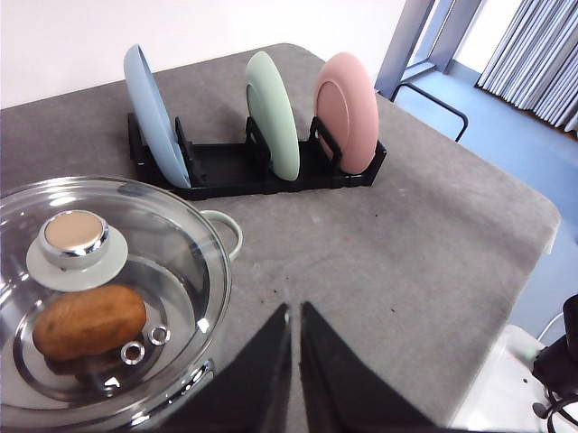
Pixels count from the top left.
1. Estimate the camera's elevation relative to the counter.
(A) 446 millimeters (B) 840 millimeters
(A) 446 millimeters
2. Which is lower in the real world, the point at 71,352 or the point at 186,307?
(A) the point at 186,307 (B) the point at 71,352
(A) the point at 186,307
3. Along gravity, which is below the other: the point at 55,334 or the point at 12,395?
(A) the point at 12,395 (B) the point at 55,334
(A) the point at 12,395
